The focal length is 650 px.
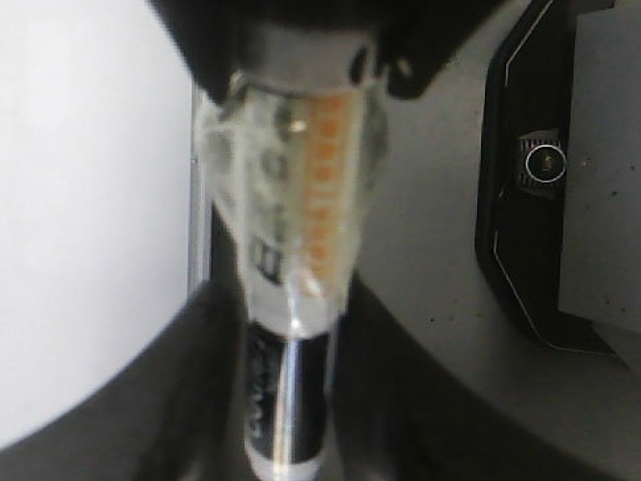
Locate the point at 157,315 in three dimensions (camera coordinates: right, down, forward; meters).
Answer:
(-0.099, 0.045, 0.400)

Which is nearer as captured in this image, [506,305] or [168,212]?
[168,212]

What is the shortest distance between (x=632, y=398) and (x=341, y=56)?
1.027 metres

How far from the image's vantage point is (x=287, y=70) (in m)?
0.073

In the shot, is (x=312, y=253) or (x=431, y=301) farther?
(x=431, y=301)

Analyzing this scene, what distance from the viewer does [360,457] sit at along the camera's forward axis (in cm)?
10.3

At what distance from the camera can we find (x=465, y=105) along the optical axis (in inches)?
37.90

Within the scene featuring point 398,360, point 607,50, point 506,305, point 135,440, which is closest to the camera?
point 135,440

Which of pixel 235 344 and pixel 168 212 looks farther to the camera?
pixel 168 212

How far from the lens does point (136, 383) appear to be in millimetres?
80

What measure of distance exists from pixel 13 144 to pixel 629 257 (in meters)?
0.589

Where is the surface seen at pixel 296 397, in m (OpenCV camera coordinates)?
(-0.004, 0.024, 0.103)

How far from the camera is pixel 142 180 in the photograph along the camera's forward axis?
1.230 feet

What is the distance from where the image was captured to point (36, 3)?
31.0 cm

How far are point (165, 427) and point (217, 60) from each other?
4.1 cm

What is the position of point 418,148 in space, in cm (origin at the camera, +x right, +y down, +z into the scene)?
(14.6, -13.7, 97.0)

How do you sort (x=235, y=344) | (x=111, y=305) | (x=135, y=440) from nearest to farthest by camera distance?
1. (x=135, y=440)
2. (x=235, y=344)
3. (x=111, y=305)

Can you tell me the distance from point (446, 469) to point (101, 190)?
325mm

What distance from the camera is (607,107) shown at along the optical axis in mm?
719

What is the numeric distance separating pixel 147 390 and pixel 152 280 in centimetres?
32.5

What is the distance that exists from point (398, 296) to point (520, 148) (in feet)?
0.928

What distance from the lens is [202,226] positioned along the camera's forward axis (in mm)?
414

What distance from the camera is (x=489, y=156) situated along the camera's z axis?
0.919 m
